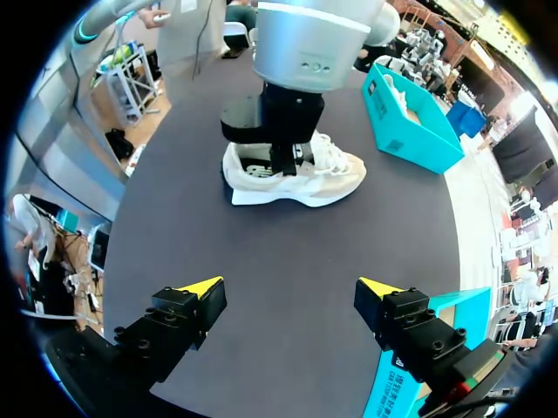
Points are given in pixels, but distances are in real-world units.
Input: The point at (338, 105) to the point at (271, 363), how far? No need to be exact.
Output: Roughly 71 cm
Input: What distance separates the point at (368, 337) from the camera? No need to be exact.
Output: Roughly 29 cm
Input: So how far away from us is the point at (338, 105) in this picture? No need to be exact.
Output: Roughly 51 cm
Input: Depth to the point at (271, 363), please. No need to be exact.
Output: Roughly 25 cm
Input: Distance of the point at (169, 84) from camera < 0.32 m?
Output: No
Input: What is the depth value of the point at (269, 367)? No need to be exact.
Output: Roughly 25 cm
